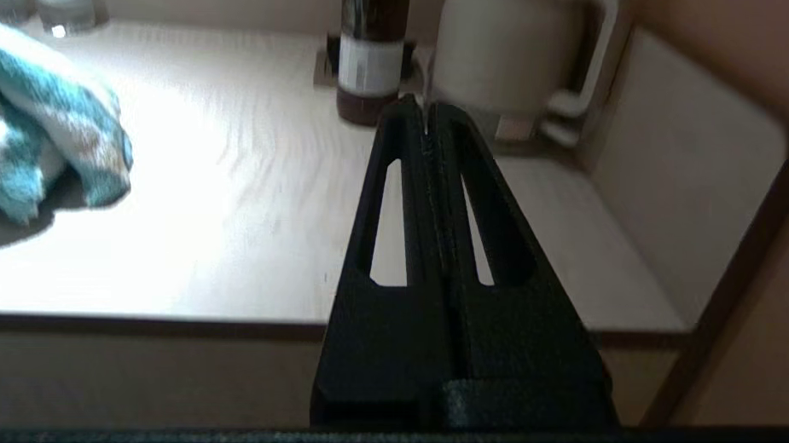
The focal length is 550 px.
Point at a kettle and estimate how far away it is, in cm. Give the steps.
Position in the image: (510, 37)
Endpoints: (439, 24), (613, 72)
Size in the image = √((613 − 439)² + (72 − 24)²) = 180 px
Real size ≈ 17.0 cm
Distance = focal length × real size / size in the image = 550 × 17.0 / 180 = 51.9 cm
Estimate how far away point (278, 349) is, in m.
0.347
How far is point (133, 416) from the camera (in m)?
0.369
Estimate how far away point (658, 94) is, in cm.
41.4
